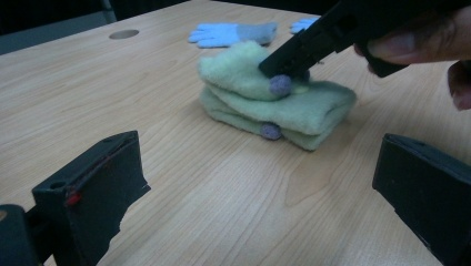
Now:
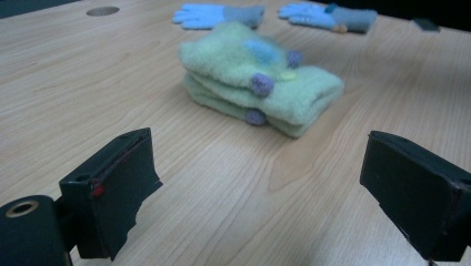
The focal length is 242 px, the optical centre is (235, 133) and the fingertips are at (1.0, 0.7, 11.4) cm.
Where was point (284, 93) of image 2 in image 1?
[298, 104]
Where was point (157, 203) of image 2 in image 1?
[175, 218]
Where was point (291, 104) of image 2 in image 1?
[305, 114]
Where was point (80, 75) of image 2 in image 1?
[103, 95]
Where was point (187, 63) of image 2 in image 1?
[207, 76]
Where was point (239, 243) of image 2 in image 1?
[256, 259]
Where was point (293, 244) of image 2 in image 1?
[312, 260]
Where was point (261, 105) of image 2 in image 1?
[276, 118]
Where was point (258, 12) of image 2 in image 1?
[271, 29]
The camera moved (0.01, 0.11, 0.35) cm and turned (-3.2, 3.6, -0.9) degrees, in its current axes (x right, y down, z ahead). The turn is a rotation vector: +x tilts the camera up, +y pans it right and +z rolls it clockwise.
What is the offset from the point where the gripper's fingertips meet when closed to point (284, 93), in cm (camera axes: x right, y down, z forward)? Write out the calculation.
In image 1: (298, 104)
Lens distortion: small
Corrected for the turn = (298, 104) rotated by (3.2, -3.6, 0.9) degrees = (283, 92)
Parallax in x = 283 - 284 = -1 px, too small to triangulate
Depth by eye: about 16.2 cm
Right of the camera = (x - centre x) * depth / focal length = (284 - 235) * 16.2 / 242 = 3.3 cm
Down from the camera = (y - centre y) * depth / focal length = (93 - 133) * 16.2 / 242 = -2.7 cm
Offset = (right, down, depth) - fingertips = (3.3, -2.7, 16.2) - (1.0, 0.7, 11.4) = (2.3, -3.4, 4.8) cm
Would the fingertips close on that exact spot? no
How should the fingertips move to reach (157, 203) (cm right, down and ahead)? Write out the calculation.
In image 1: (175, 218)
Lens distortion: small
Corrected for the turn = (175, 218) rotated by (3.2, -3.6, 0.9) degrees = (159, 203)
Parallax in x = 159 - 157 = 2 px, too small to triangulate
Depth by eye: about 13.6 cm
Right of the camera = (x - centre x) * depth / focal length = (157 - 235) * 13.6 / 242 = -4.4 cm
Down from the camera = (y - centre y) * depth / focal length = (203 - 133) * 13.6 / 242 = 3.9 cm
Offset = (right, down, depth) - fingertips = (-4.4, 3.9, 13.6) - (1.0, 0.7, 11.4) = (-5.4, 3.2, 2.2) cm
Would the fingertips close on that exact spot? no
